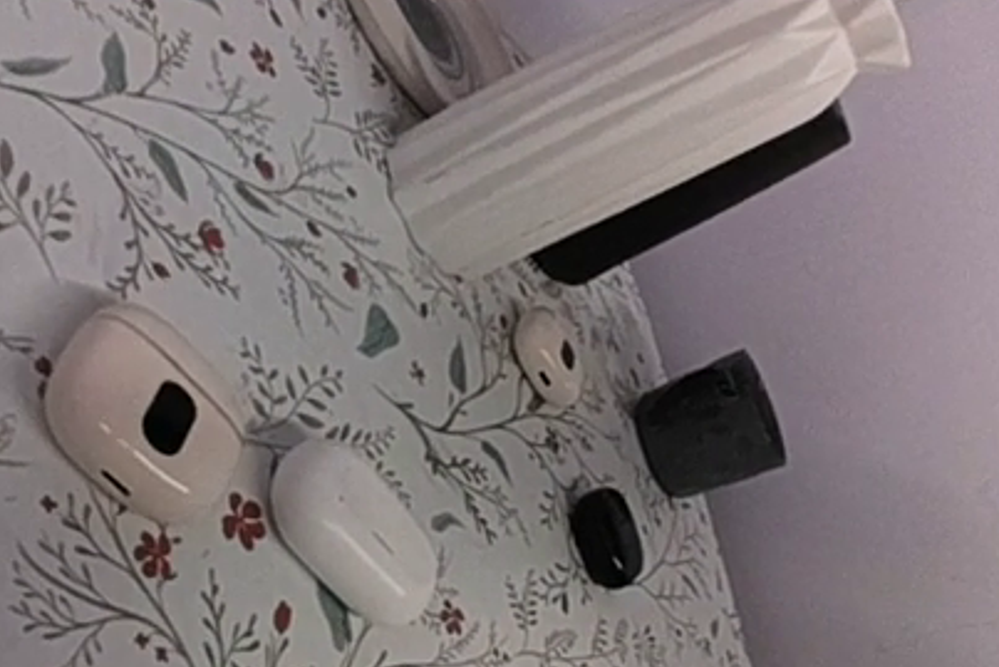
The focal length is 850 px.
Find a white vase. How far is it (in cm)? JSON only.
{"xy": [645, 105], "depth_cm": 33.7}
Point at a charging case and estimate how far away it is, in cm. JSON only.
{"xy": [145, 415], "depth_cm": 18.3}
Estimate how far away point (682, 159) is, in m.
0.354
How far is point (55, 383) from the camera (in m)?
0.179
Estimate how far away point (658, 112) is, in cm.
33.7
